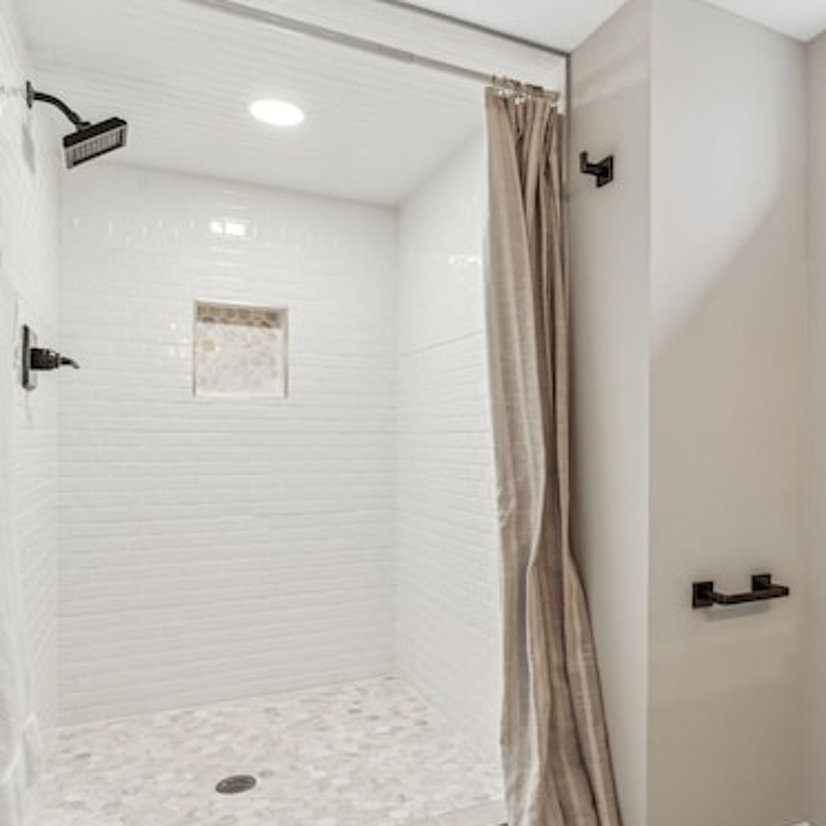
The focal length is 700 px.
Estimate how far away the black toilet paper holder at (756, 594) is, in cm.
178.0
